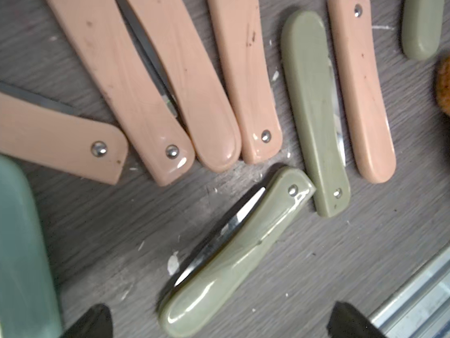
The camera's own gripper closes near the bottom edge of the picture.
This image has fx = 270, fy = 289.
Going by the picture from the wrist, should the gripper shift up or shift down to point at the teal knife located at column 1, row 235? Answer in a sentence.
To aim directly at the teal knife located at column 1, row 235, the end effector must shift, in its own camera frame, up.
Which direction, left or right, aligns the end effector with the teal knife located at column 1, row 235? Answer in a sentence.
Compared with the jaws, the teal knife located at column 1, row 235 is off to the left.
how much distance between gripper fingers and the olive knife located at column 236, row 253
Answer in a sentence.
The separation between the fingertips and the olive knife located at column 236, row 253 measures 4.1 cm.
What forward distance along the gripper's axis separates the fingertips from the teal knife located at column 1, row 235? Answer in a sentence.
The gripper's remaining advance to be level with the teal knife located at column 1, row 235 is 1.4 cm.
